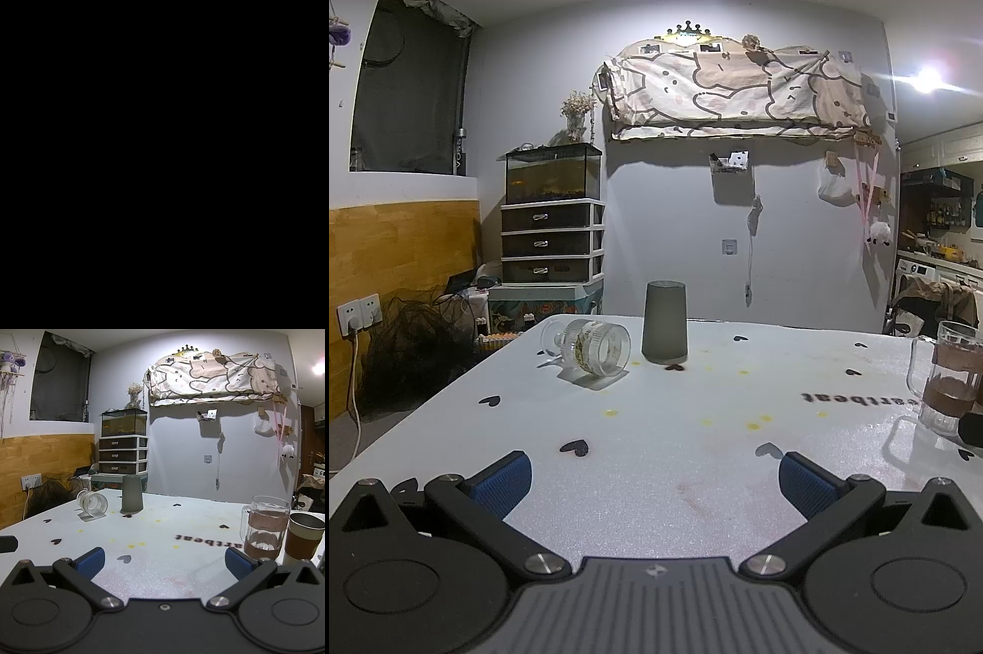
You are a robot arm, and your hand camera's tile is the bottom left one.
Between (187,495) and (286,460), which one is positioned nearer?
(286,460)

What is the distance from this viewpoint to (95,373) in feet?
4.82

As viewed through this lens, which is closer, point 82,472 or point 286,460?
point 286,460

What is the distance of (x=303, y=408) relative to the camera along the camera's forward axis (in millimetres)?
2390

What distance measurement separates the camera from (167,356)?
1.21 meters

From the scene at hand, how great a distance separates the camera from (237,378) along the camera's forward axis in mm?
1047

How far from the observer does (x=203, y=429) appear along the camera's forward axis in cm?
125.1

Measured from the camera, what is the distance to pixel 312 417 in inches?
92.15

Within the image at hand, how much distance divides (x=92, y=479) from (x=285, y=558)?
4.235 feet

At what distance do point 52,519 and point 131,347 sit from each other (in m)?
1.59

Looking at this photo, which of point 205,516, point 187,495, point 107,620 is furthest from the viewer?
point 187,495

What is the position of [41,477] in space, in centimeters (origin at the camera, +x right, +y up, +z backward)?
(-84.3, 11.1, -111.0)

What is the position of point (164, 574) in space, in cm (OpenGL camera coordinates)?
(0.2, -14.3, -30.2)

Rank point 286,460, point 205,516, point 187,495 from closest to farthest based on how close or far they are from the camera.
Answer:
point 205,516 < point 286,460 < point 187,495

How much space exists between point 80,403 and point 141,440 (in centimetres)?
76.3

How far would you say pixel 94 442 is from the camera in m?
1.61

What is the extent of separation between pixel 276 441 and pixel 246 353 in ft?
2.29

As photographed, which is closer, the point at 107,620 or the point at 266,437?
the point at 107,620

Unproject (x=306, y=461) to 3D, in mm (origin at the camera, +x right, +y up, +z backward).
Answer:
(2529, 581, -2563)

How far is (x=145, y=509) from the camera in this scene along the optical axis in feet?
2.09

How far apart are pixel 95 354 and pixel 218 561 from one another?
204.9cm

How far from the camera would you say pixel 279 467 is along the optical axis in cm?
109.9

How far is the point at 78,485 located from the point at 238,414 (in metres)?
1.26
